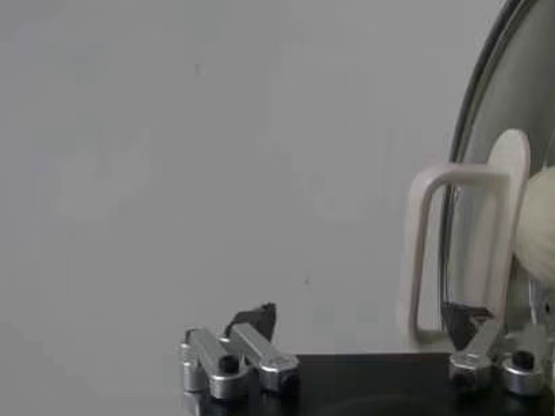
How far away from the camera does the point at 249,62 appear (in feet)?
1.578

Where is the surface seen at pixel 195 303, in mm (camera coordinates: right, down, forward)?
(-91, 108, 521)

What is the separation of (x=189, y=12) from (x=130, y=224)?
0.234 m

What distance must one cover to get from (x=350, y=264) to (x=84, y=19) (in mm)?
381

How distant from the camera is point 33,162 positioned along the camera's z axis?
512 millimetres

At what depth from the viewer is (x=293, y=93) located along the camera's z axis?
48.3 centimetres

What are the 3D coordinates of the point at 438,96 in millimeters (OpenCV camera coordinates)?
(178, -123, 474)

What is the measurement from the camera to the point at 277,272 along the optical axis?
51.1 centimetres

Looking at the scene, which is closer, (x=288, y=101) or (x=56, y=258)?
(x=288, y=101)

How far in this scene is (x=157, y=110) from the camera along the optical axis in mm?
493

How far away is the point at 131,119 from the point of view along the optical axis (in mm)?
496

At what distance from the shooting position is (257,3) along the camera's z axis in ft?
1.550

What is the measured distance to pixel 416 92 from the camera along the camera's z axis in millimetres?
475

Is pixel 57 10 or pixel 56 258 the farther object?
pixel 56 258

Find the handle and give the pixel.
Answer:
(416, 246)

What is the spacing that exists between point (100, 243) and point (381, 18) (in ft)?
1.287

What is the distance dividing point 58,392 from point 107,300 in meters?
0.128
